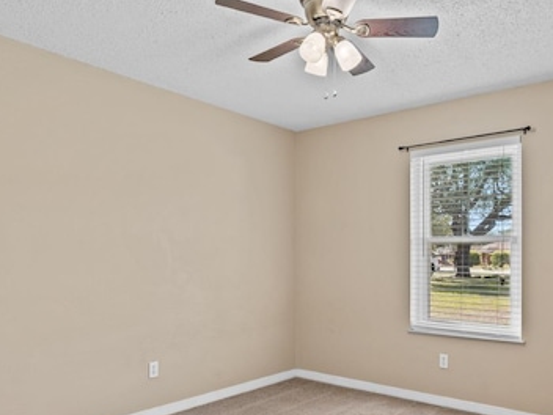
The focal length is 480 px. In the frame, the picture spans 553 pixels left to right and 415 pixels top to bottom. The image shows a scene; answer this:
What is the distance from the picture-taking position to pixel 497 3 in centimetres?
258

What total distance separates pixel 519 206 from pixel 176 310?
2.88 metres

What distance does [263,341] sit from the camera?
186 inches

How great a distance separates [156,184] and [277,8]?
71.8 inches

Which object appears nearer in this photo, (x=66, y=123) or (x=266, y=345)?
(x=66, y=123)

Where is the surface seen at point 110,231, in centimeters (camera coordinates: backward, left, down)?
(-375, 119, 20)

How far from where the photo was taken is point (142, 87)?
13.2 feet

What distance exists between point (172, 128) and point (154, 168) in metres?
0.39

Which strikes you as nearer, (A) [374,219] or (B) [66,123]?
(B) [66,123]

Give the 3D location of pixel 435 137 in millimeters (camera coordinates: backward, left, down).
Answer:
(-4147, -1392, -601)

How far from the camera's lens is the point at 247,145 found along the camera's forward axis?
4797mm

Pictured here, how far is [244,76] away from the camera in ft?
12.5

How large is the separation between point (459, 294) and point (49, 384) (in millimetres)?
3154

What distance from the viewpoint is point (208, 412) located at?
391cm

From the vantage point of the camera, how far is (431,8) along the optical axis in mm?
2684

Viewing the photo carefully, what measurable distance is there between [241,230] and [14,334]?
202 cm

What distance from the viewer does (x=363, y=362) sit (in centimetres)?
446

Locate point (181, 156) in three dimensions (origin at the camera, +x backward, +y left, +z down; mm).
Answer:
(-4250, 766, -406)

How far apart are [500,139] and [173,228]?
2.74 m

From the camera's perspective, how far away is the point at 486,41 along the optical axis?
2997 mm
